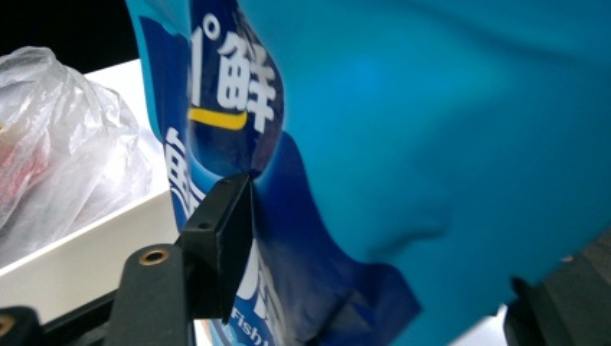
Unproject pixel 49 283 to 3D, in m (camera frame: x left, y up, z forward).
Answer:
(0.166, -0.072, 0.203)

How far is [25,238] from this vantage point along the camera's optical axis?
0.228 metres

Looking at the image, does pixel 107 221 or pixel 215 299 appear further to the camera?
pixel 107 221

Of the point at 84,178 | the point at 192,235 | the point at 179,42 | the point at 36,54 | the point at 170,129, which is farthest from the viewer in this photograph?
the point at 36,54

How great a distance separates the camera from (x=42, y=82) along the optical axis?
25.5 centimetres

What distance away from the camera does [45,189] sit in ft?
0.781

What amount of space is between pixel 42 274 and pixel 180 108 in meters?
0.164

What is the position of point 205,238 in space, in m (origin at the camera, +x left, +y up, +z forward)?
(0.022, -0.015, 0.070)

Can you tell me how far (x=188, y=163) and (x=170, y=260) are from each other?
7.0 cm

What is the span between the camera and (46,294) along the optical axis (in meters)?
0.204

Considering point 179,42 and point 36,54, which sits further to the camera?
point 36,54

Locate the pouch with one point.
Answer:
(433, 144)

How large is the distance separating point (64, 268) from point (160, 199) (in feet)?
0.239

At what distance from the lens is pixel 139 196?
321 mm

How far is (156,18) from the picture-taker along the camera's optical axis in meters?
0.123

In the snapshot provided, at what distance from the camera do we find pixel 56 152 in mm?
240

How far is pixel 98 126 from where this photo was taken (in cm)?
28.2

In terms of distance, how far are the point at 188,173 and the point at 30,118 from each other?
7.78 inches
